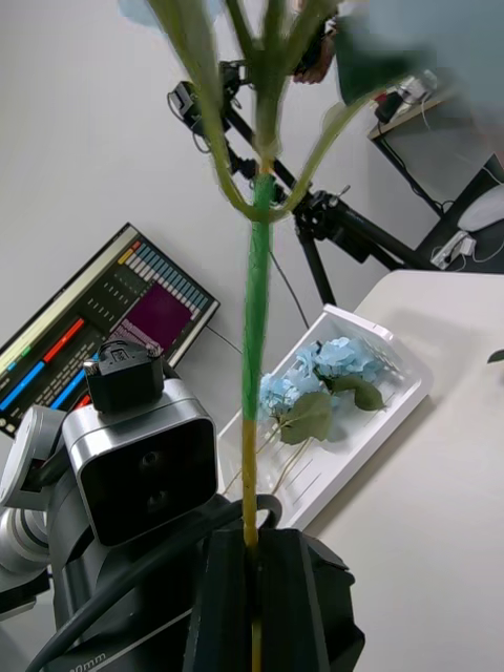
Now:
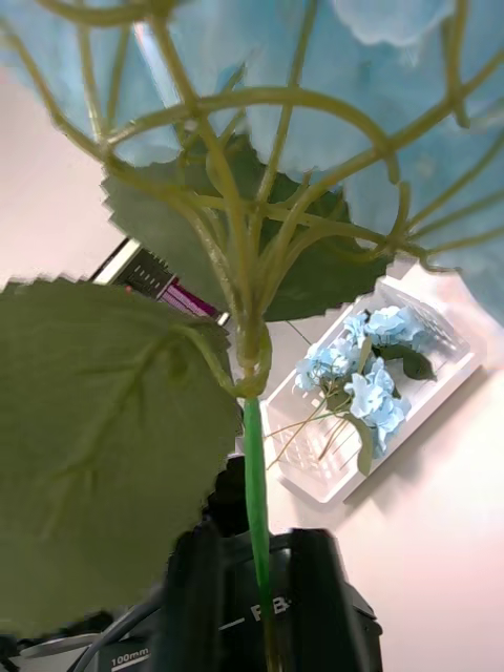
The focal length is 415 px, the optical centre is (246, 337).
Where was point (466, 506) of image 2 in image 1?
[417, 539]
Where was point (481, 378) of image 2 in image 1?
[429, 408]
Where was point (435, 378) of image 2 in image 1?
[384, 408]
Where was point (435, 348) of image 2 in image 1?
[384, 378]
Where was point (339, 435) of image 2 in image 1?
[292, 469]
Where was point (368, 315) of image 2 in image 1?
[319, 346]
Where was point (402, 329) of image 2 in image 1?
[353, 359]
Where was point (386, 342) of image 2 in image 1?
[338, 373]
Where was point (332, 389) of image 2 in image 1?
[284, 420]
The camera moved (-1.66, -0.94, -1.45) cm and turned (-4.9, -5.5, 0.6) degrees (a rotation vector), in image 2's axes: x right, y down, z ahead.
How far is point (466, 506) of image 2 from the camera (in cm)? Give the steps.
Match in image 1: (417, 539)
Lens distortion: small
With the camera's turn undone = (417, 539) rotated by (4.9, 5.5, -0.6) degrees = (460, 503)
Shift in x = 460 − 466 = -6 px, too small to triangulate
Depth by eye ≈ 49.1 cm
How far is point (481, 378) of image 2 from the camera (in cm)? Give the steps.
Match in image 1: (429, 408)
Lens distortion: small
With the camera's turn undone = (429, 408) rotated by (4.9, 5.5, -0.6) degrees = (477, 372)
Shift in y = 372 − 378 = -6 px, too small to triangulate
Depth by eye ≈ 59.4 cm
